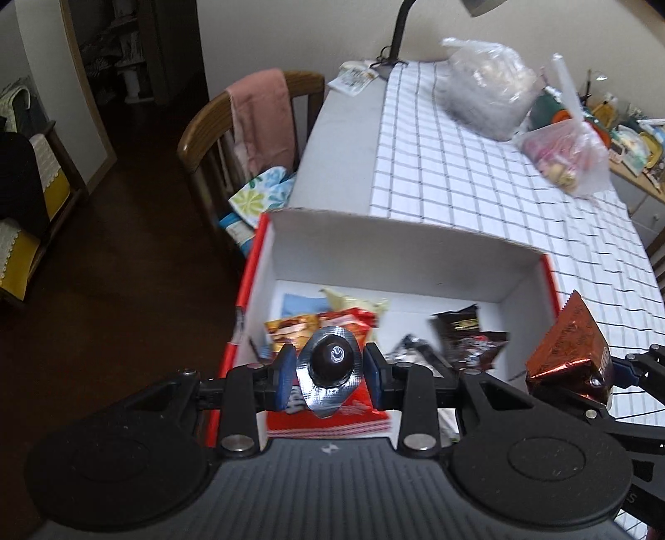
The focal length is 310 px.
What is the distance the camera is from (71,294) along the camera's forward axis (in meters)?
1.058

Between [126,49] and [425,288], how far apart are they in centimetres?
315.0

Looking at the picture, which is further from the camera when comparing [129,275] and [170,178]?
[170,178]

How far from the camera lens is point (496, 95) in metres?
0.482

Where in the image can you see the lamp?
[482,6]

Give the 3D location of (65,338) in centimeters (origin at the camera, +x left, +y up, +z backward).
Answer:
(112.3, -26.3, -94.5)

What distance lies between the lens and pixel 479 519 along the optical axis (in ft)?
0.117

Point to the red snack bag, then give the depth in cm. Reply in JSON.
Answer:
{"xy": [329, 425], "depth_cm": 21.6}

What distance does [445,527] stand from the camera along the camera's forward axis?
3.5 cm

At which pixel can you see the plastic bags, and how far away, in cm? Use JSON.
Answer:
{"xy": [486, 87], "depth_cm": 48.1}

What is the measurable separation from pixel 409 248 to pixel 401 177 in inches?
8.54

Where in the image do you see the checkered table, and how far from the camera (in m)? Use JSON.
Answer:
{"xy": [477, 175], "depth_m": 0.482}

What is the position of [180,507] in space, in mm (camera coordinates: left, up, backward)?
(26, -40, -38)

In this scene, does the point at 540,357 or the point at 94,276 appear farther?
the point at 94,276

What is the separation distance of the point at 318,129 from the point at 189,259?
3.019 ft

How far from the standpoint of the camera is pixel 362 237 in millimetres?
276

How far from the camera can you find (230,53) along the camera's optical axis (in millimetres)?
797

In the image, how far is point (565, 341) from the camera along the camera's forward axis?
13.9 centimetres

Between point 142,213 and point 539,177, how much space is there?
1615 millimetres

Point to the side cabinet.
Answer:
(650, 213)

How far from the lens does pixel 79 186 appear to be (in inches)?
47.95

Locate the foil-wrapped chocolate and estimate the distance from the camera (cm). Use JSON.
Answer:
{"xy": [330, 367], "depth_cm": 14.5}

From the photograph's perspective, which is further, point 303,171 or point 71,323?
point 71,323
